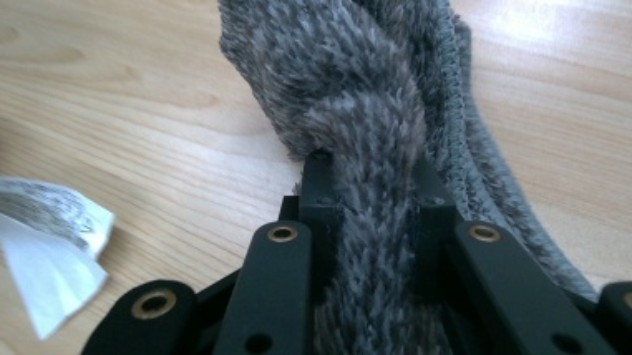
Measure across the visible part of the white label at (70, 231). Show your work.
Actual size ≈ 4.2 cm
Opposite edges: (7, 261), (111, 213)
Size in pixels = √((111 - 7)² + (261 - 213)²) = 115 px
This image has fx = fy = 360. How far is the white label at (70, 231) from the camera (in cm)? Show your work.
Distance = focal length · actual size / size in pixels = 360 · 4.2 / 115 = 13.1 cm
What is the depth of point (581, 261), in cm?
11.5
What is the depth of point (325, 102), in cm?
8.1
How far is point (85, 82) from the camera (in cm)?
17.6
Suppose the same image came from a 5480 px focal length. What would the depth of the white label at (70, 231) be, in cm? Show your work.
Distance = focal length · actual size / size in pixels = 5480 · 4.2 / 115 = 200.1 cm
